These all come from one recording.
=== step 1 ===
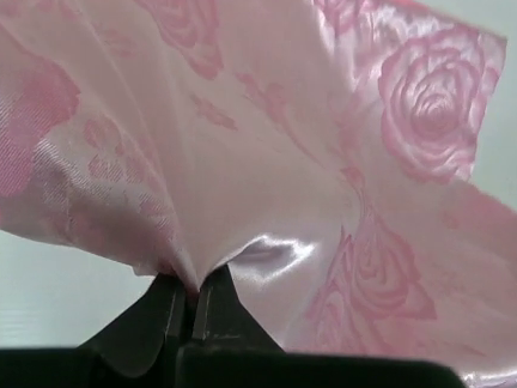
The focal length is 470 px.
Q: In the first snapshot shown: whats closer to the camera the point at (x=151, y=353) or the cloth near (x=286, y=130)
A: The closer one is the point at (x=151, y=353).
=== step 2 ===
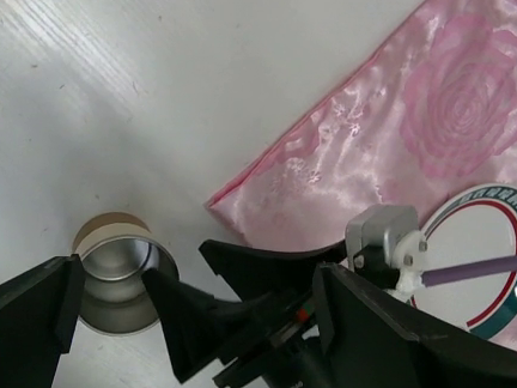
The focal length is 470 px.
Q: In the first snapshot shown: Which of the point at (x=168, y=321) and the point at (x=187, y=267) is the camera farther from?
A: The farther one is the point at (x=187, y=267).
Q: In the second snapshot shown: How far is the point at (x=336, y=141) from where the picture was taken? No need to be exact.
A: 45 cm.
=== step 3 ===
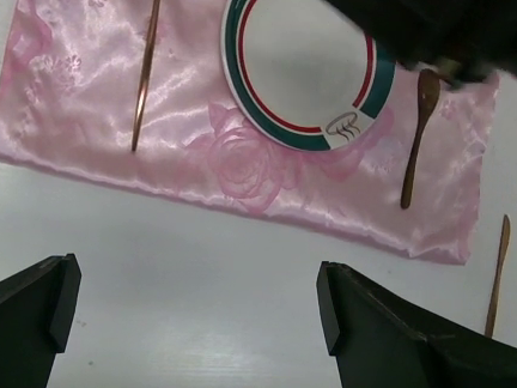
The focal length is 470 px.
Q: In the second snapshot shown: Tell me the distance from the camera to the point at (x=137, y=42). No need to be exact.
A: Estimated at 37 cm.
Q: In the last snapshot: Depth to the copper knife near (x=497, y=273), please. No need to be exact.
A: Somewhere near 65 cm.
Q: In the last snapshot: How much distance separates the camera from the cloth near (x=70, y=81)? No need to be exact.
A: About 39 cm from the camera.
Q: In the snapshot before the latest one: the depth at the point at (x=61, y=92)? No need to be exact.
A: Estimated at 35 cm.
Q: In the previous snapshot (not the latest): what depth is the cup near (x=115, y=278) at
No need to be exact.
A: I'd say 37 cm.
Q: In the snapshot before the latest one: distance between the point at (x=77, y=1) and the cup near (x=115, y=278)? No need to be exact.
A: Close to 21 cm.
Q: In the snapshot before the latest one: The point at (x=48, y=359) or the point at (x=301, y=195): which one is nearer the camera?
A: the point at (x=48, y=359)
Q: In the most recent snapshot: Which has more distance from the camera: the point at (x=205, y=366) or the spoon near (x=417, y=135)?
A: The spoon near (x=417, y=135) is more distant.
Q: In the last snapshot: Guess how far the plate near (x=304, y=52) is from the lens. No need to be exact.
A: I'd estimate 49 cm.
